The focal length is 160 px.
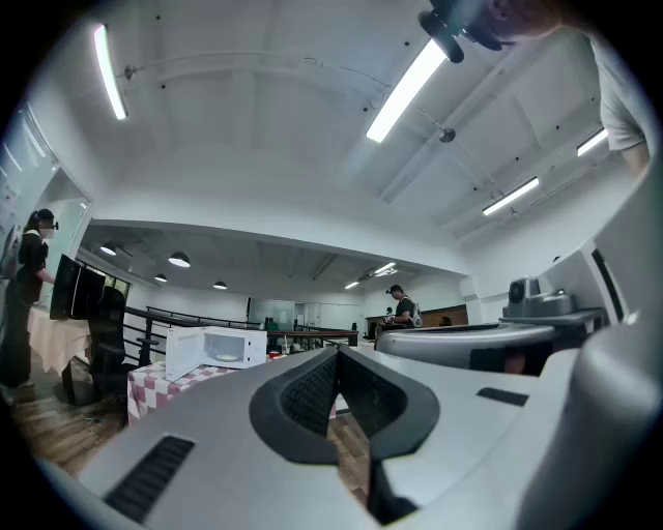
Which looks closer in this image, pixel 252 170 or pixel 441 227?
pixel 252 170

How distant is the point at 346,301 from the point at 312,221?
182.25 inches

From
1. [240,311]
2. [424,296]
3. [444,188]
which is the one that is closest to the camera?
[444,188]

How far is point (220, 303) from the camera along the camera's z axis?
17.457 feet

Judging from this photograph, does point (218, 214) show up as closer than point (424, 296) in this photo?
Yes

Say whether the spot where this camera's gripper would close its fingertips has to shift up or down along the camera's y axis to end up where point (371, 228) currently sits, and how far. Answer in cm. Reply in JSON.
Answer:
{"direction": "up", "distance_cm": 73.0}

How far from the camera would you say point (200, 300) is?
5.024 metres

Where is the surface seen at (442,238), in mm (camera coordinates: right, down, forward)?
(2694, -721, 3413)

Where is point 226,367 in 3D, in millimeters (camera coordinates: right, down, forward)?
(-699, 652, 790)

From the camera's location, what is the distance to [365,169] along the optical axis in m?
2.506

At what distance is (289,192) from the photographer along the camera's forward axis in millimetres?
2275

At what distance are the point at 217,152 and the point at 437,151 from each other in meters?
3.629

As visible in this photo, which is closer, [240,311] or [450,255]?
[450,255]

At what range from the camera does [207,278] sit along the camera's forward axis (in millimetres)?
5341

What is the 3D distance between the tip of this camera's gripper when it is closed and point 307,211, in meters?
2.368

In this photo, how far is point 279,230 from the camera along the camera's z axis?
1.988 m

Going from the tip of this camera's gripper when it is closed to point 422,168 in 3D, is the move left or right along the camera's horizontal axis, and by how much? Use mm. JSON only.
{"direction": "right", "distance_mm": 1383}

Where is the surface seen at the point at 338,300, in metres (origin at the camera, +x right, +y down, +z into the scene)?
(0.152, 1.346, 6.218)

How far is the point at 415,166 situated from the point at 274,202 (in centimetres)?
231.2

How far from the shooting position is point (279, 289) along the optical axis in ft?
20.077

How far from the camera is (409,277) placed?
556.1 cm

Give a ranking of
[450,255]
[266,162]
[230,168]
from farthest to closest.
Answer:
[450,255] → [266,162] → [230,168]

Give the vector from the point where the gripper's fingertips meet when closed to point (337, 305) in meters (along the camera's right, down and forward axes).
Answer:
(0.102, 1.497, 6.072)

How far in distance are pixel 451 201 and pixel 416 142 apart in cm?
169.3

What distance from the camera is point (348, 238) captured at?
2347 mm

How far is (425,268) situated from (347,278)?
427.0 centimetres

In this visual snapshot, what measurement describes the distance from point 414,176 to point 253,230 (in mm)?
2598
